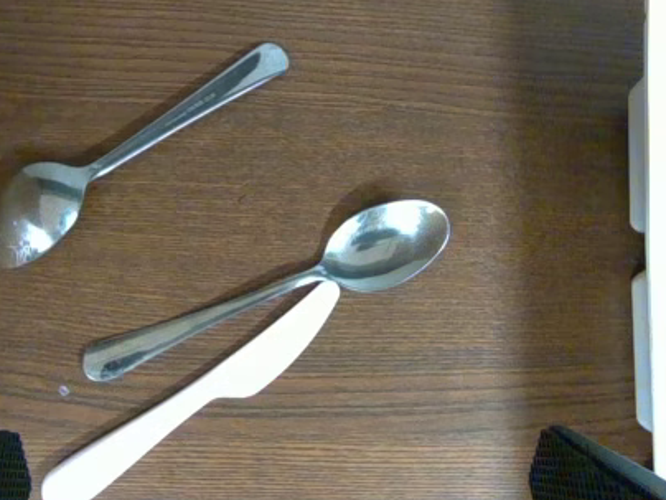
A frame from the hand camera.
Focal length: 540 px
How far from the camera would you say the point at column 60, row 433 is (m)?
Approx. 0.25 m
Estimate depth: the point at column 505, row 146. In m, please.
Approx. 0.30 m
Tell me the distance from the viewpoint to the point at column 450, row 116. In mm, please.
Approx. 302 mm
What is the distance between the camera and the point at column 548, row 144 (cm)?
Approx. 31 cm
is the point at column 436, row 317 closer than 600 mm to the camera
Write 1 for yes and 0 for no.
1
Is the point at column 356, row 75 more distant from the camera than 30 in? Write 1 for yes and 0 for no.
0
